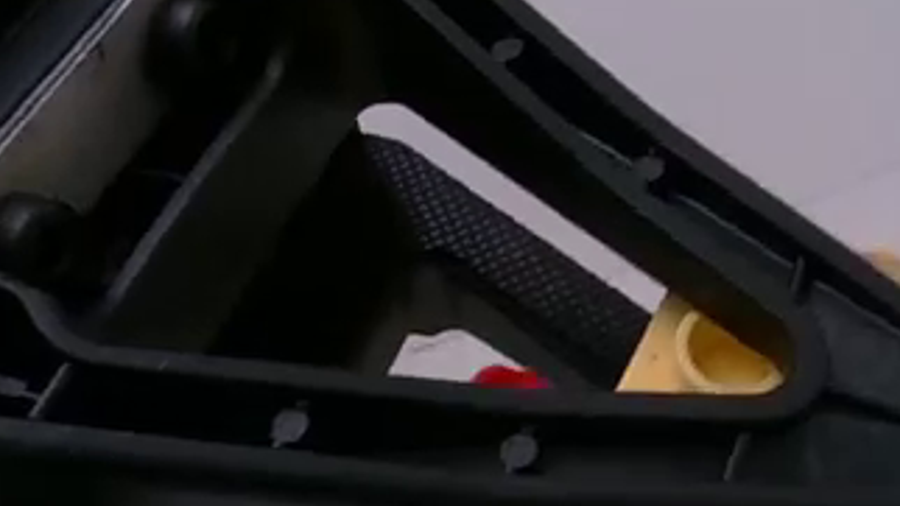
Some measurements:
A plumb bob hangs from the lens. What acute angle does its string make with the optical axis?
70°.
